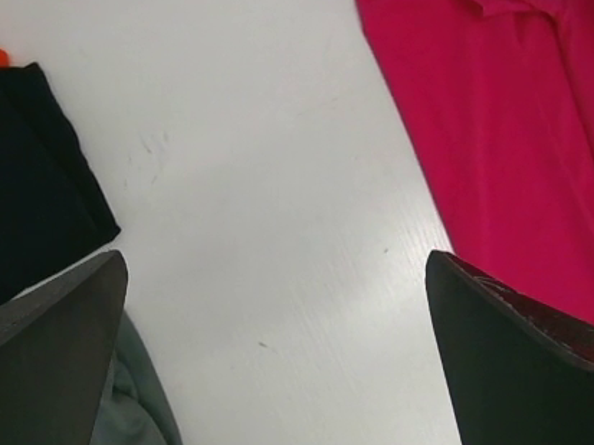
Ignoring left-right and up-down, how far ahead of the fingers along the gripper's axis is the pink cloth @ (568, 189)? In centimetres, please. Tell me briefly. About 21.2 cm.
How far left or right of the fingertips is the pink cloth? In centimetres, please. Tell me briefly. Best guess: 23.5 cm right.
